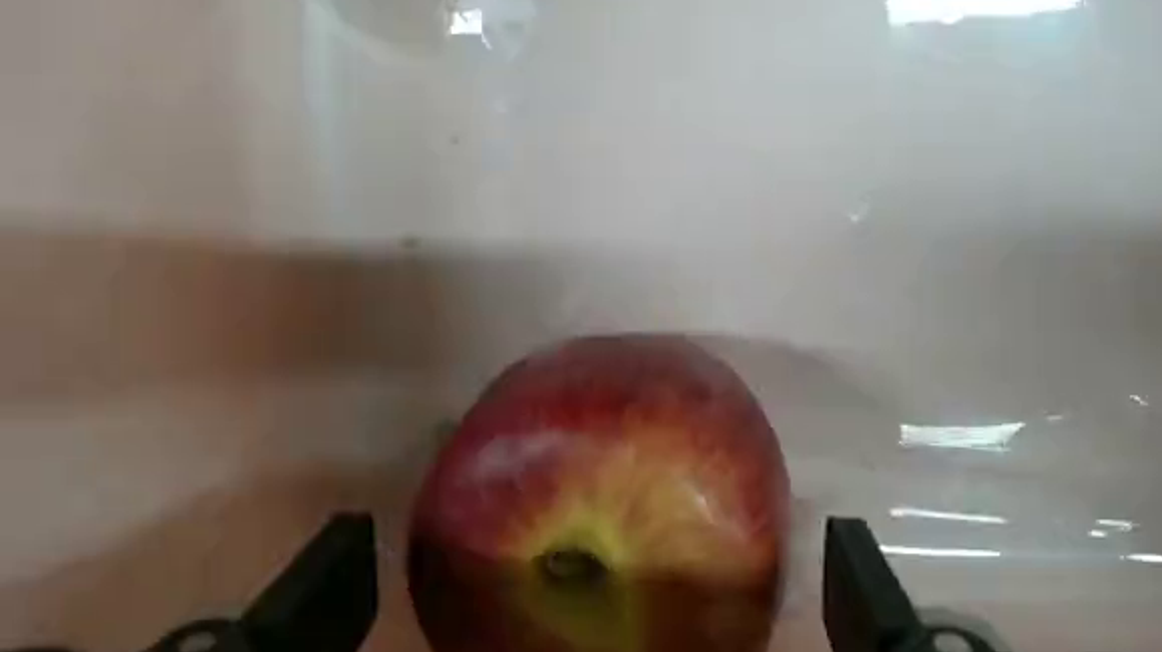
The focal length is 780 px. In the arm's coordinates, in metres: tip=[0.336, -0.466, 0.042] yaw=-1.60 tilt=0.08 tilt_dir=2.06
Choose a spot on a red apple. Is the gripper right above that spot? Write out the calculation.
Red apple: at (603, 526)
Going straight down, the gripper lands at: (604, 530)
Gap right in the picture ≈ 0.003 m
Gap up in the picture ≈ 0.012 m
Picture right, in the arm's axes = (cos(yaw), sin(yaw)) = (cos(-1.60), sin(-1.60)) = (-0.029, -1.000)
Picture up, in the arm's axes = (-sin(yaw), cos(yaw)) = (1.000, -0.029)
Move = gap right * picture right + gap up * picture up = 0.003 * (-0.029, -1.000) + 0.012 * (1.000, -0.029) = (0.012, -0.003) m
New position = tip + move = (0.336, -0.466) + (0.012, -0.003) = (0.348, -0.469) m
Distance to move = sqrt(0.012^2 + (-0.003)^2) = 0.012 m
Lined up (within 0.02 m)? 0.012 < 0.02, so yes
